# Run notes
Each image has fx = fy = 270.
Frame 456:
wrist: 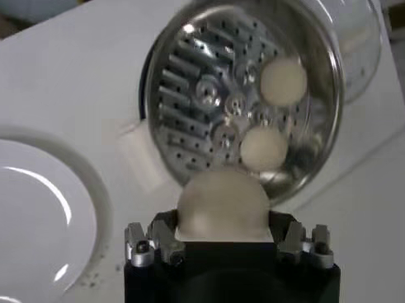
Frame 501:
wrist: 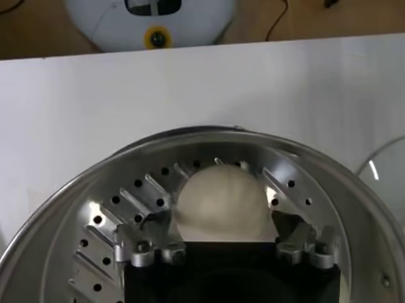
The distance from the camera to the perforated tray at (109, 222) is 231 mm.
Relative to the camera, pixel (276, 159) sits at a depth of 237 mm.
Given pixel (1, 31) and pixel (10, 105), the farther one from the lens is pixel (1, 31).
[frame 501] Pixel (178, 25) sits 851 mm from the camera.
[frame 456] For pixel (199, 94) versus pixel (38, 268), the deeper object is pixel (38, 268).
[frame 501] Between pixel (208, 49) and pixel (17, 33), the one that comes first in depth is pixel (208, 49).
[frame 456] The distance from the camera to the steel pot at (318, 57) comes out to 415 mm.
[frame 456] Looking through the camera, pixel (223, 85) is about 412 mm away.
